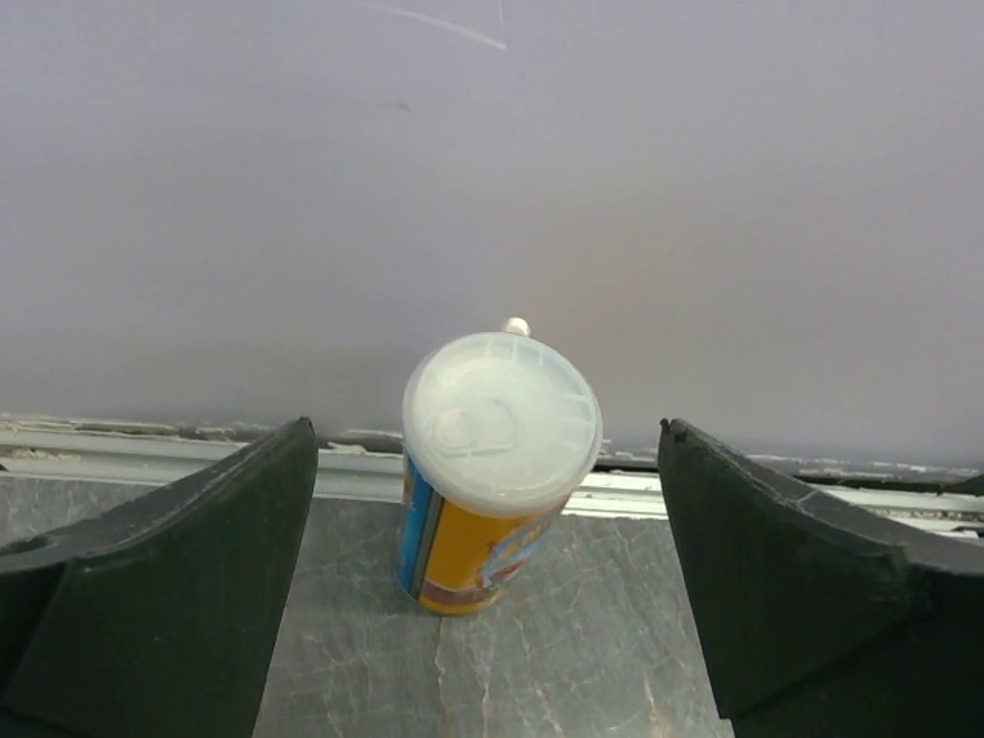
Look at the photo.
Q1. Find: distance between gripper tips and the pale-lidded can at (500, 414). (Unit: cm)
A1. Roughly 4.6 centimetres.

